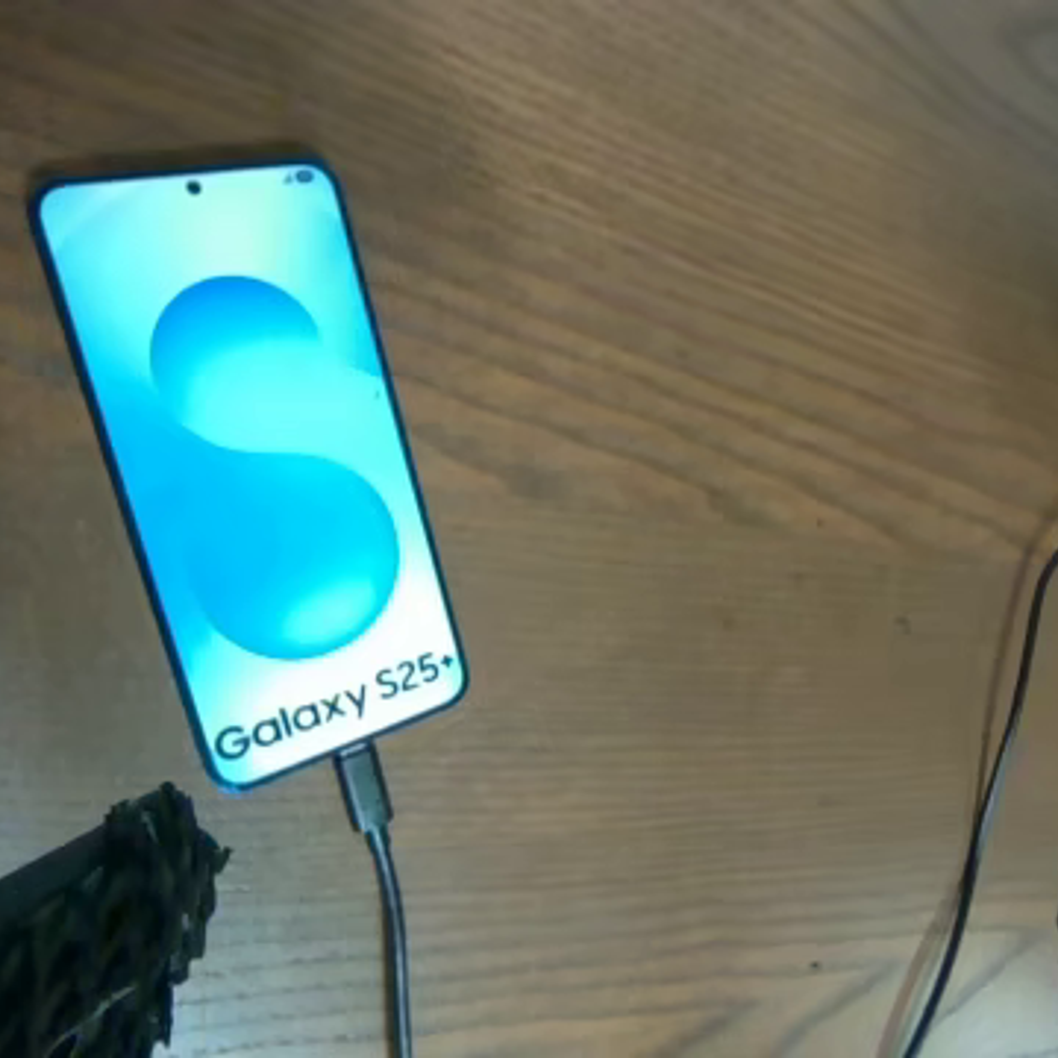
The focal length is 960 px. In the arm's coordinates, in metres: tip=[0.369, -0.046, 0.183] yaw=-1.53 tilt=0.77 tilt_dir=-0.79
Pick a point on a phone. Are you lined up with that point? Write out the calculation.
Phone: at (201, 263)
Going straight down, the gripper lands at: (218, 675)
Offset right in the image ≈ -0.008 m
Offset up in the image ≈ 0.104 m
Image right, in the arm's axes = (cos(yaw), sin(yaw)) = (cos(-1.53), sin(-1.53)) = (0.041, -0.999)
Image up, in the arm's axes = (-sin(yaw), cos(yaw)) = (0.999, 0.041)
Move = offset right × image right + offset up × image up = -0.008 × (0.041, -0.999) + 0.104 × (0.999, 0.041) = (0.104, 0.012) m
Target = tip + move = (0.369, -0.046) + (0.104, 0.012) = (0.473, -0.034) m
Length of the move = √(0.104² + 0.012²) = 0.105 m
Lined up (within 0.02 m)? 0.105 ≥ 0.02, so no
